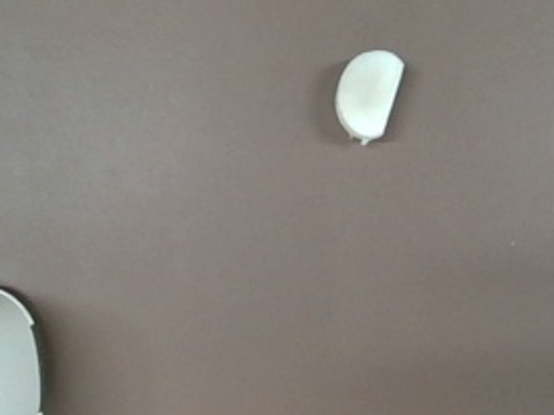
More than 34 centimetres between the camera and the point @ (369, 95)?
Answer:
yep
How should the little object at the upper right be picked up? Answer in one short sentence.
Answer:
Grip it gently across its straight edge and the curved side opposite, avoiding the small tabs at its lower end.
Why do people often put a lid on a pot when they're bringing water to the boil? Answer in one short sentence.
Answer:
The lid traps heat and steam, so the water boils faster and uses less energy.
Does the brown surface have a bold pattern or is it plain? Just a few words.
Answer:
Plain, with no bold pattern
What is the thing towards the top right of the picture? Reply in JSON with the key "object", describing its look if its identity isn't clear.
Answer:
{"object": "small white D-shaped piece"}
